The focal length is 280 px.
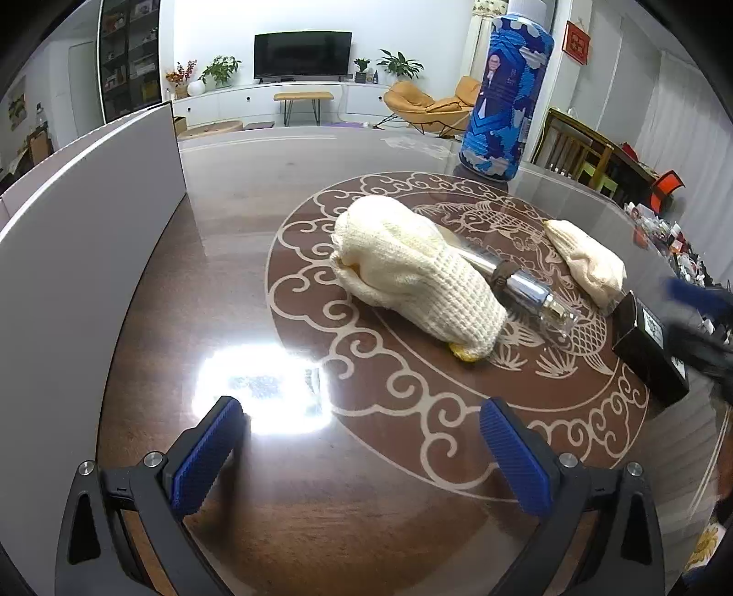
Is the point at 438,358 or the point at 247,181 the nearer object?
the point at 438,358

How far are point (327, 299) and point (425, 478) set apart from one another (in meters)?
0.109

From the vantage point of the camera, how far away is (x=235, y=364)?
13.1 cm

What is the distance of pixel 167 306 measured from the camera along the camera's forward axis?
0.480 feet

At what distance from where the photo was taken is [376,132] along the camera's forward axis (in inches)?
15.38

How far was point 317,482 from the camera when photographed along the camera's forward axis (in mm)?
102

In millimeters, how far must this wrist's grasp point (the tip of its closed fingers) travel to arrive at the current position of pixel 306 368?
27

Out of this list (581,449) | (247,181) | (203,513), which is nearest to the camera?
(203,513)

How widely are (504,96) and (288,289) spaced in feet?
1.087

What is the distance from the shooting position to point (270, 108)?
77.43 inches

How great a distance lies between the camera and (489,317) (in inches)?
5.33

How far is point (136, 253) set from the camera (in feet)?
0.488

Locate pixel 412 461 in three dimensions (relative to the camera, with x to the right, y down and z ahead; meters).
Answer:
(0.024, 0.064, 0.111)

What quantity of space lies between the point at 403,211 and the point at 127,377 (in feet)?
0.580

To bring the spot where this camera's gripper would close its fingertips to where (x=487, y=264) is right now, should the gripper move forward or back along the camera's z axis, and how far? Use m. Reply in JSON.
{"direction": "forward", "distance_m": 0.036}

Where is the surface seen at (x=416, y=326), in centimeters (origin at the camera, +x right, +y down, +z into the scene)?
(3.3, 0.5, 15.7)

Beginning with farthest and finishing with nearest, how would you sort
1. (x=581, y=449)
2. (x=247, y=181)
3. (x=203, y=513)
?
(x=247, y=181), (x=581, y=449), (x=203, y=513)

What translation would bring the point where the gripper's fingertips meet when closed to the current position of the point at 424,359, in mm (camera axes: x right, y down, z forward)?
(35, -13, 14)

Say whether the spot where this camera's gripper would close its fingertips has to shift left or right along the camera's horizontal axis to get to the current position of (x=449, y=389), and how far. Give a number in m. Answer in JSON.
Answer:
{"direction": "right", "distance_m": 0.046}

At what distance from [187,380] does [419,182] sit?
0.283 metres

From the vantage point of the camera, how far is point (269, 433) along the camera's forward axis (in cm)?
11.3

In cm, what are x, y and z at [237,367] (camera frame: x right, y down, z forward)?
(-6.0, 2.5, 13.0)

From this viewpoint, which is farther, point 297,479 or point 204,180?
point 204,180

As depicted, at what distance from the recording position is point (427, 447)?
115 millimetres

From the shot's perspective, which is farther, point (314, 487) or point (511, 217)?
point (511, 217)

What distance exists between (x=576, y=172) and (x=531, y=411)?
8.061ft

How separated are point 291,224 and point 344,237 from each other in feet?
0.297
